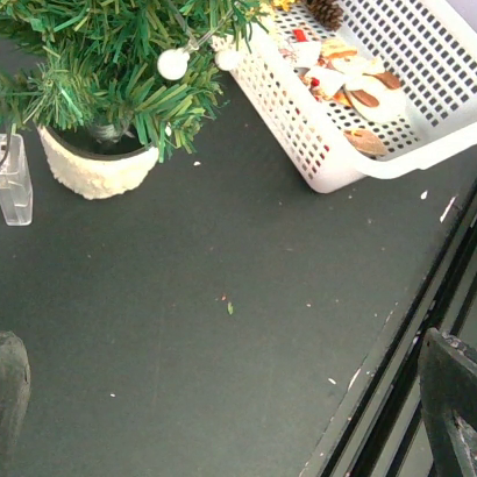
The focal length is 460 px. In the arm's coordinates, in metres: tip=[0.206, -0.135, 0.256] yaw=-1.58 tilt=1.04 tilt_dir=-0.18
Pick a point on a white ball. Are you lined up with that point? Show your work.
White ball: at (173, 61)
Spot straight below the gripper: (121, 448)
Offset right in the image ≈ -0.010 m, after correcting for the viewing angle (in raw pixels, the point is right of the landing spot)
Offset up in the image ≈ 0.162 m
Image right, in the arm's axes = (cos(yaw), sin(yaw)) = (cos(-1.58), sin(-1.58)) = (-0.009, -1.000)
Image up, in the arm's axes = (-sin(yaw), cos(yaw)) = (1.000, -0.009)
Move = offset right · image right + offset up · image up = -0.010 · (-0.009, -1.000) + 0.162 · (1.000, -0.009) = (0.162, 0.009) m
Goal = tip + move = (0.206, -0.135) + (0.162, 0.009) = (0.368, -0.126) m
Distance to move = √(0.162² + 0.009²) = 0.162 m
Lined up (within 0.02 m)? 0.162 ≥ 0.02, so no
